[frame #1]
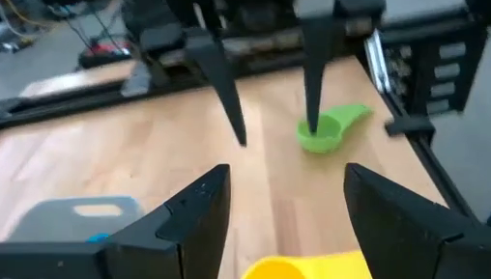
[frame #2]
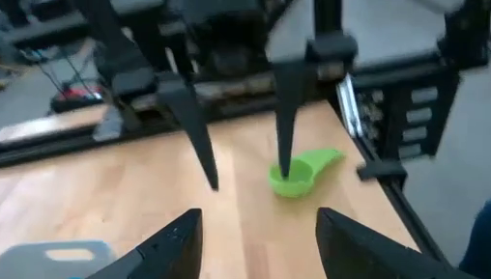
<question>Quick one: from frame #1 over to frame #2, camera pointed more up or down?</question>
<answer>Up</answer>
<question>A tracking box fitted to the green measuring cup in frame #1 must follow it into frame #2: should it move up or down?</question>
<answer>Down</answer>
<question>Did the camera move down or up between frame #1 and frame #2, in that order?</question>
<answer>Up</answer>
